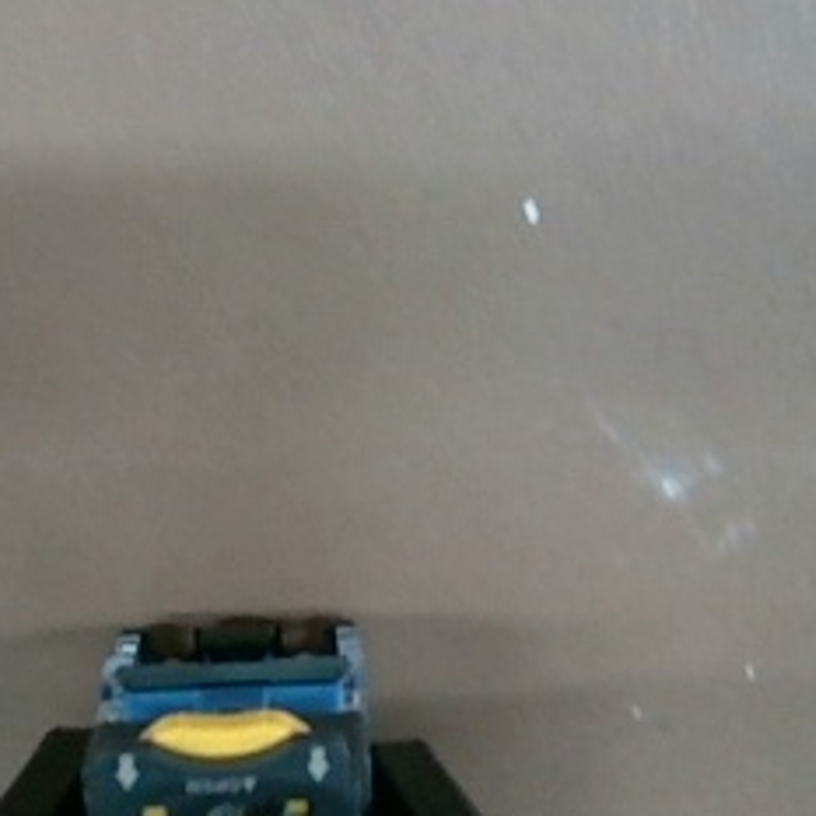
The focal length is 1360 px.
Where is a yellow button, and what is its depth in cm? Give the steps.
Pixel: (243, 733)
Edges: (148, 739), (306, 733)
Apparent span = sqrt((306 - 148)^2 + (739 - 733)^2) = 158 px
True span ≈ 1.6 cm
Depth = focal length * true span / apparent span = 1360 * 1.6 / 158 = 13.8 cm
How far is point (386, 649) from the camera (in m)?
0.172
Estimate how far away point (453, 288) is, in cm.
16.6
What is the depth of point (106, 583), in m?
0.169
